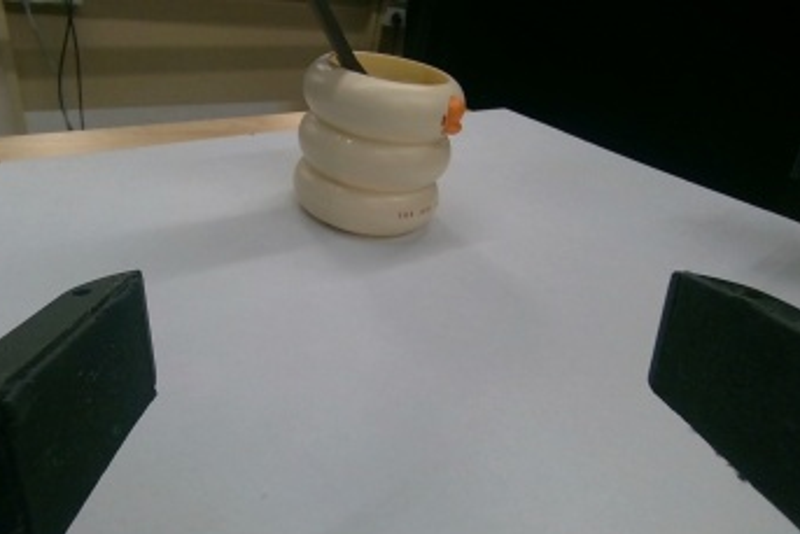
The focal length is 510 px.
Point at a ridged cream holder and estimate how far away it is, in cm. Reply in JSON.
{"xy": [383, 115], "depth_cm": 28.9}
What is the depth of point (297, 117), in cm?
58.8
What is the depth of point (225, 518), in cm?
16.9
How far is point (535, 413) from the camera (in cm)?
23.2
